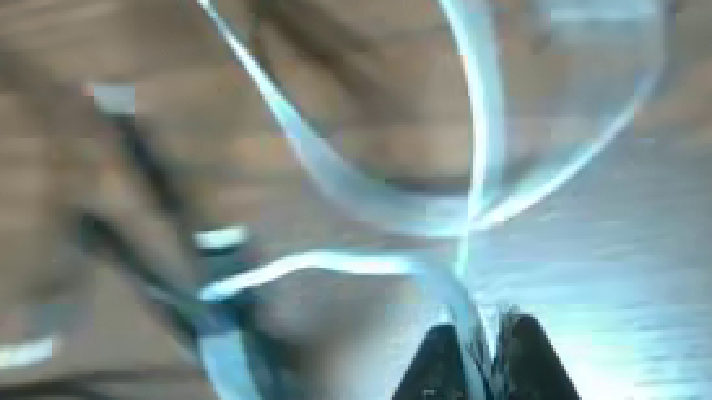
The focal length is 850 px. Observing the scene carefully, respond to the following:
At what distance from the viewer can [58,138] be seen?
353 mm

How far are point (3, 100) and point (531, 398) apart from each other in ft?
1.09

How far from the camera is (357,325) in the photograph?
313 mm

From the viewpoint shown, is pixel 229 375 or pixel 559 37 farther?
pixel 229 375

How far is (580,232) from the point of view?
271 millimetres

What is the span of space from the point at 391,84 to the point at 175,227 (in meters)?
0.11

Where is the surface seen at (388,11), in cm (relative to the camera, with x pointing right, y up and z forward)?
(1.2, 6.4, 28.4)

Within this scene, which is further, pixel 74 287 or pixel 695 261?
pixel 74 287

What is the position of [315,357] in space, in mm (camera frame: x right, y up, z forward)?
(-13, -57, 323)

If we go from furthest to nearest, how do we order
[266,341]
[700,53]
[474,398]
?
1. [266,341]
2. [700,53]
3. [474,398]

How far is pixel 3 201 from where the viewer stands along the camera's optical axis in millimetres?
371

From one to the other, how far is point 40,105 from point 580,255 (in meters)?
0.22

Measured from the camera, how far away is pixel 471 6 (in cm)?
27.1

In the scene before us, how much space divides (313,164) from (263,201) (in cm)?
2.5

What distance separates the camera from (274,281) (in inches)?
12.75

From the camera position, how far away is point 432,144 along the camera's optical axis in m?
0.29

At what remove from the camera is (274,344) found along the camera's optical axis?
0.33 meters
